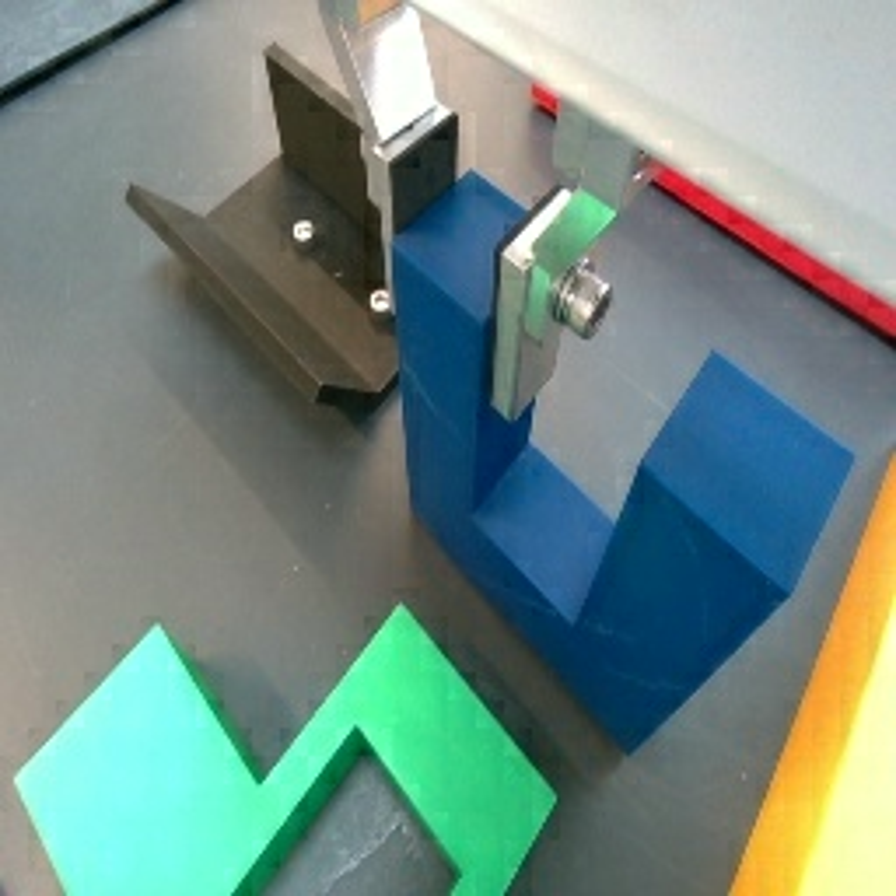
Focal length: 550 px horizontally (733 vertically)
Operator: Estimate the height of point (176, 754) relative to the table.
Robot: 3.0 cm
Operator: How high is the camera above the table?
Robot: 19.3 cm
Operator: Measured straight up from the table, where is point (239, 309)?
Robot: 3.6 cm
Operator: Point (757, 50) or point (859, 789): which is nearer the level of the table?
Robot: point (859, 789)
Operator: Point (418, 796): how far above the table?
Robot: 2.9 cm
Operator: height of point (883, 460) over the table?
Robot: 0.0 cm
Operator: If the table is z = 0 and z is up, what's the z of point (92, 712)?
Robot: 3.0 cm
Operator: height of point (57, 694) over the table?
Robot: 0.0 cm
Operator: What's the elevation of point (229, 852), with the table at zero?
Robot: 3.0 cm
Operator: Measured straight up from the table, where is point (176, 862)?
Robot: 3.0 cm
